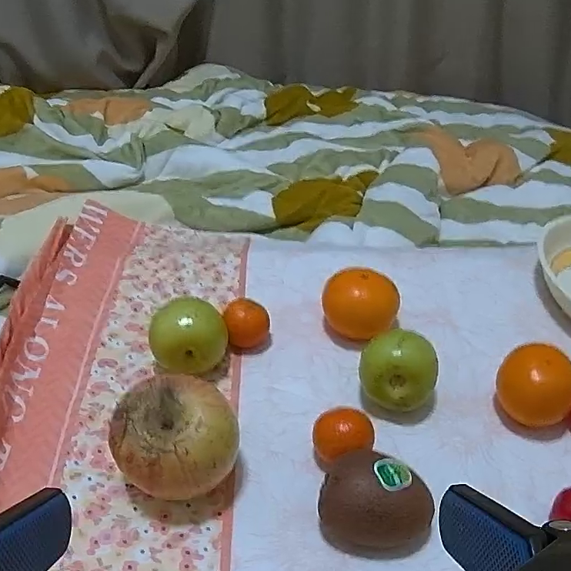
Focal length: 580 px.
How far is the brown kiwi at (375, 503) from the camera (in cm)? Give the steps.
Real span ~ 5.3 cm
Endpoints: (372, 549), (380, 452)
Span in the image = sqrt((380 - 372)**2 + (549 - 452)**2) = 97 px
Distance = focal length * real span / span in the image = 580 * 5.3 / 97 = 31.7 cm
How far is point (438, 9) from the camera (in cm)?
128.7
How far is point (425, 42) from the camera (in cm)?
136.4
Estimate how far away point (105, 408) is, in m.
0.389
